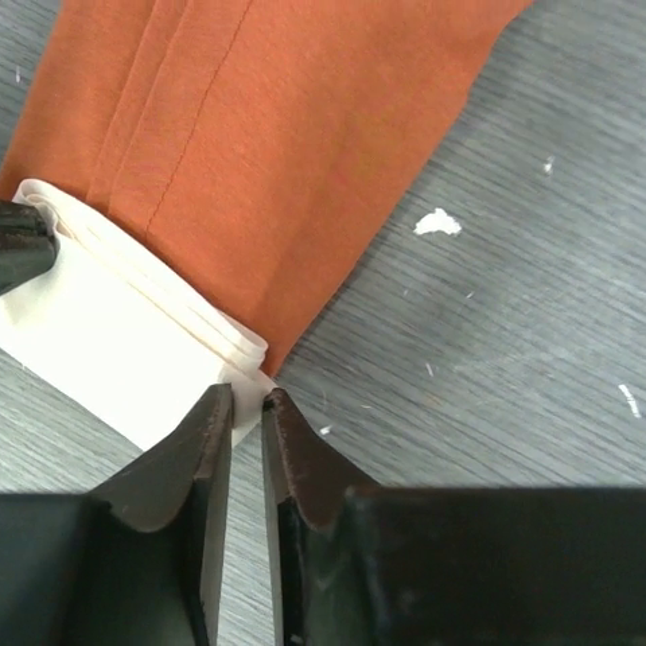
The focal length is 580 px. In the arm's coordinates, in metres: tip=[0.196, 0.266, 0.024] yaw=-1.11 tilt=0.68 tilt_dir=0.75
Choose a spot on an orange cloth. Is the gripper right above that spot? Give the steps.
Orange cloth: at (236, 120)
Where the gripper would land: (248, 393)
Offset right in the image ≈ -0.004 m
Offset up in the image ≈ 0.069 m
Image right, in the arm's axes = (cos(yaw), sin(yaw)) = (cos(-1.11), sin(-1.11)) = (0.445, -0.896)
Image up, in the arm's axes = (-sin(yaw), cos(yaw)) = (0.896, 0.445)
Move = offset right × image right + offset up × image up = -0.004 × (0.445, -0.896) + 0.069 × (0.896, 0.445) = (0.060, 0.034) m
Goal = tip + move = (0.196, 0.266) + (0.060, 0.034) = (0.256, 0.300) m
Distance to move = √(0.060² + 0.034²) = 0.069 m
Lined up (within 0.02 m)? 0.069 ≥ 0.02, so no
